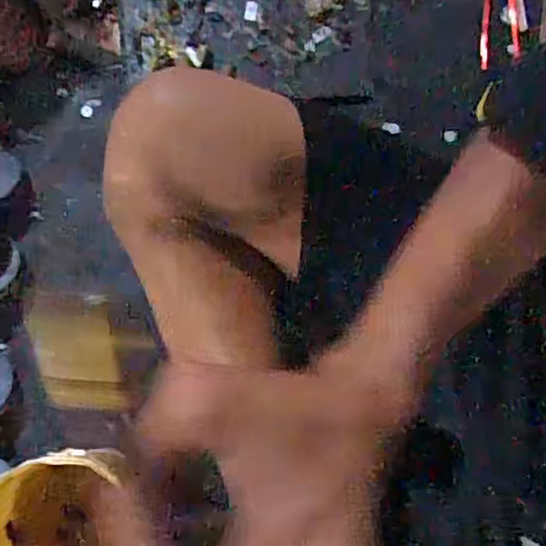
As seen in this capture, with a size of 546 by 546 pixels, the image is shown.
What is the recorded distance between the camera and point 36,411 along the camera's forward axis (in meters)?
0.57

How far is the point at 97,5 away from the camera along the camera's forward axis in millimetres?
659

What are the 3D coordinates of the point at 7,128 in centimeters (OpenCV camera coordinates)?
(-26.7, -14.5, 60.8)

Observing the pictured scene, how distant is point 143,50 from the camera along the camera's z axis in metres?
0.65

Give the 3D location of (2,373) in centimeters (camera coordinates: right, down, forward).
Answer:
(-25.6, 9.5, 57.2)

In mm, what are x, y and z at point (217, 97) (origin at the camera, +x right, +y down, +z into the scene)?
(-43, -131, 466)

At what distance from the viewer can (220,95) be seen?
18.41 inches

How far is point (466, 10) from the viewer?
68.7 centimetres

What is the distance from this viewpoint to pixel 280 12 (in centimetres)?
66.1

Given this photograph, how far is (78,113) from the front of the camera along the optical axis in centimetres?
64.1

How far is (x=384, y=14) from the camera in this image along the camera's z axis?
68.9 cm

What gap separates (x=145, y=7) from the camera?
2.144ft
